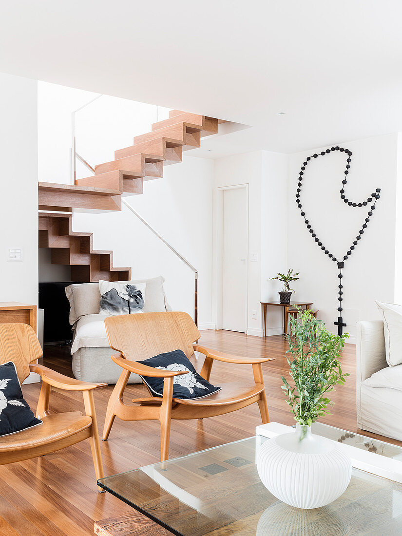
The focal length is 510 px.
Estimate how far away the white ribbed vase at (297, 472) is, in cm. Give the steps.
Endpoints: (256, 466), (351, 466)
Physical size ≈ 27.5 cm
Apparent size = 351 - 256 = 95 px
Depth = focal length * physical size / apparent size = 510 * 27.5 / 95 = 147.6 cm
